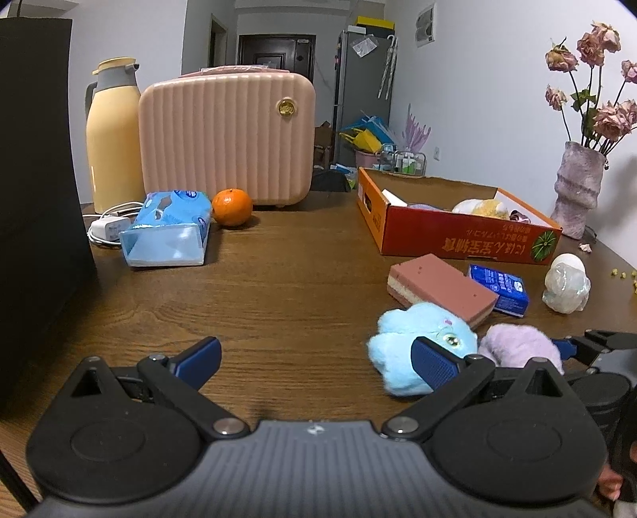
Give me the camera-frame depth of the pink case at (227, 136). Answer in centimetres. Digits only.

43.0

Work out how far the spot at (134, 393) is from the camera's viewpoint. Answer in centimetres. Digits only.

8.2

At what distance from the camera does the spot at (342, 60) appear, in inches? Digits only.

96.1

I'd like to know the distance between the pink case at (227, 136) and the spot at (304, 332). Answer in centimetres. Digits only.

34.4

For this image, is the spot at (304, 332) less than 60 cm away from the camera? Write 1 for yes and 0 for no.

1

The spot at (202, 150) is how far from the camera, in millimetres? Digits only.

436

